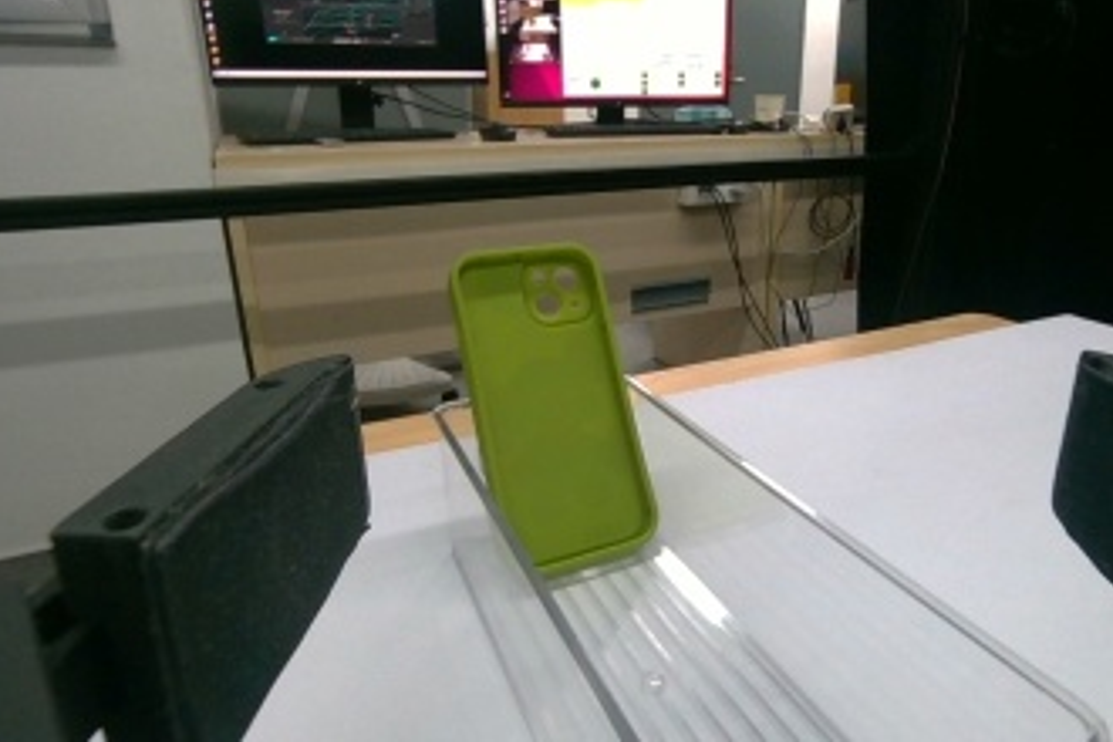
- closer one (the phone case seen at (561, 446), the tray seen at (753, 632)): The tray
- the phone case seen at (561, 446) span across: 2.9 inches
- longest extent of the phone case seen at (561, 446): 6.1 inches
